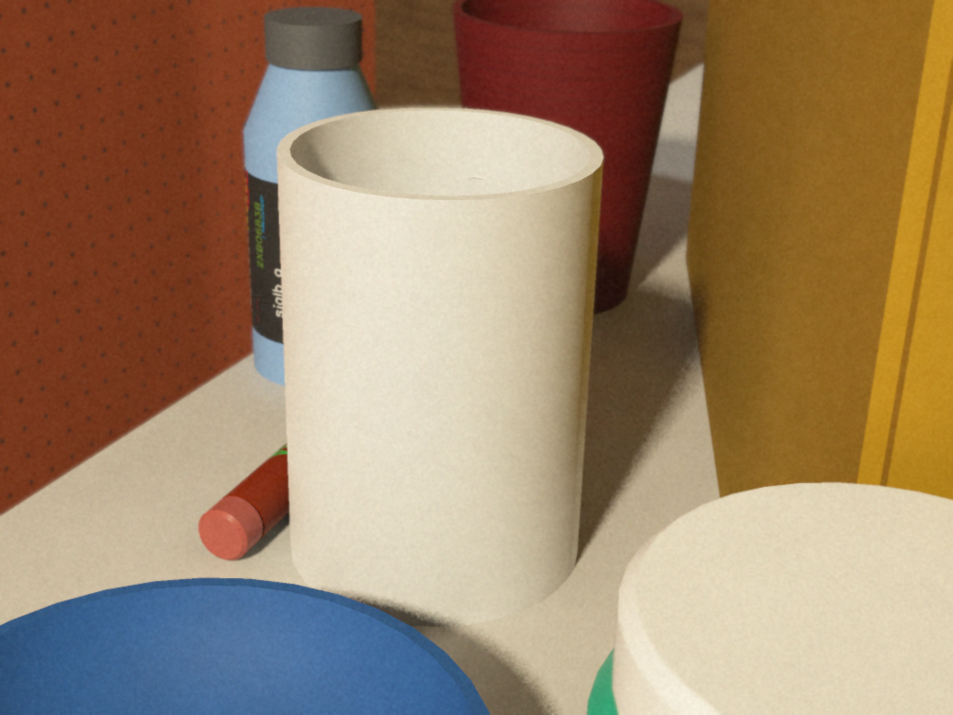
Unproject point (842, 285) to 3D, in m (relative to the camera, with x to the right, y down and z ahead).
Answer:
(0.062, -0.012, 0.234)

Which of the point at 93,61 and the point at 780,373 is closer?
the point at 780,373

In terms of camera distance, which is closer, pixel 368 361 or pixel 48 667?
pixel 48 667

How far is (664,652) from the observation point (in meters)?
0.16

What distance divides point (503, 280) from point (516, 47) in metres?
0.18

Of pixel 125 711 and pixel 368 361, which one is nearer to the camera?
pixel 125 711

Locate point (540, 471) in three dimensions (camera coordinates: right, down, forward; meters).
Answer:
(0.015, 0.027, 0.331)

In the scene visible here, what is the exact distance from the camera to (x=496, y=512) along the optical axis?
32.8 centimetres

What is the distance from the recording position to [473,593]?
336 millimetres

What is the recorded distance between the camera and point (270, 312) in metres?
0.45

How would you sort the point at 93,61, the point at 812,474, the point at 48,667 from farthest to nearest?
the point at 93,61 > the point at 48,667 > the point at 812,474

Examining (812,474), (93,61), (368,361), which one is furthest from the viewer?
(93,61)

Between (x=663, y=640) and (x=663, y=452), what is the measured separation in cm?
25.9

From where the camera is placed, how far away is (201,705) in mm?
295

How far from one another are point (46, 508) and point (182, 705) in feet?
0.36

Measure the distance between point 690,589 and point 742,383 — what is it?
194mm

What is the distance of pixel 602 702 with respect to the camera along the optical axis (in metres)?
0.18

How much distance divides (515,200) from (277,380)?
7.13 inches

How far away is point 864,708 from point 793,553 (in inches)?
1.24

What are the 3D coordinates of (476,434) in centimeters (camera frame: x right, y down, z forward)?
(0.0, 1.8, 31.7)

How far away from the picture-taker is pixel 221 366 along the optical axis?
92.2 centimetres

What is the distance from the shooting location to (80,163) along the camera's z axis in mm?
755

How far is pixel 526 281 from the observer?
307 mm
